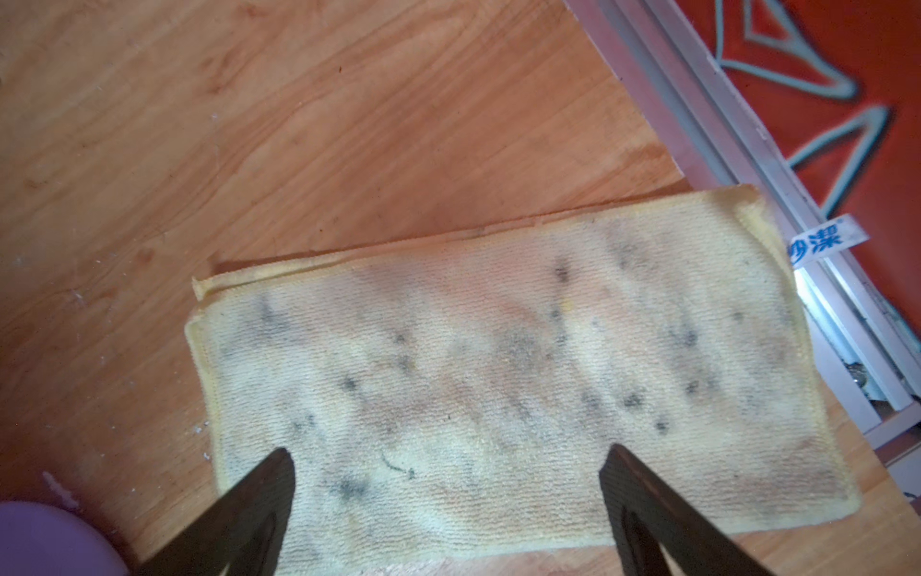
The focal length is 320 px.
Input: Could you work out how far sideways the hand has to go to line up with the small white tag in cm?
Output: 16 centimetres to the right.
Input: Please check if the fingers are aligned to the cloth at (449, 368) within 4.1 centimetres.
Output: Yep.
